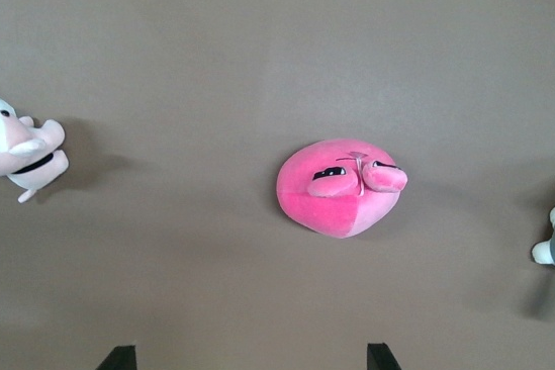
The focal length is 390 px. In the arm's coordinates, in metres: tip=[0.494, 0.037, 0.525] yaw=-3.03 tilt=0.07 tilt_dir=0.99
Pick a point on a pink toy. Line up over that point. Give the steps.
Pink toy: at (340, 185)
Going straight down, the gripper lands at: (280, 198)
Error right in the image ≈ 0.080 m
Error up in the image ≈ 0.029 m
Image right, in the arm's axes = (cos(yaw), sin(yaw)) = (cos(-3.03), sin(-3.03)) = (-0.994, -0.111)
Image up, in the arm's axes = (-sin(yaw), cos(yaw)) = (0.111, -0.994)
Move = error right × image right + error up × image up = 0.080 × (-0.994, -0.111) + 0.029 × (0.111, -0.994) = (-0.076, -0.038) m
New position = tip + move = (0.494, 0.037) + (-0.076, -0.038) = (0.418, -0.001) m
Length of the move = √((-0.076)² + (-0.038)²) = 0.085 m
Lined up to begin with (within 0.02 m)? 0.085 ≥ 0.02, so no
